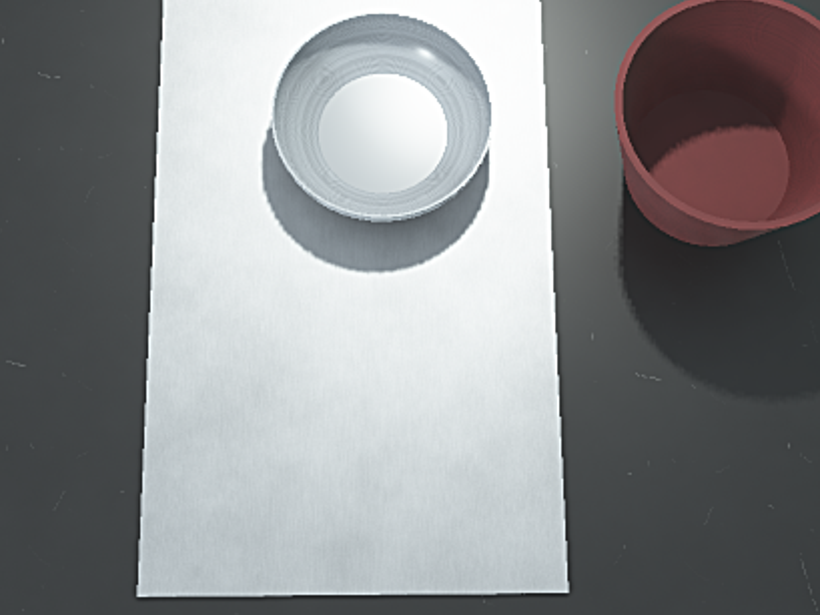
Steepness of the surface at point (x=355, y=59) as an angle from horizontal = 34°
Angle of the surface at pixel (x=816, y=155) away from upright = 12°
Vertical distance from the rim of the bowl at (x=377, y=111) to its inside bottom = 34 millimeters
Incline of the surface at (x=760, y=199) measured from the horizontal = 0°
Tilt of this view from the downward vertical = 15°
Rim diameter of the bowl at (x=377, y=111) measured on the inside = 131 millimeters
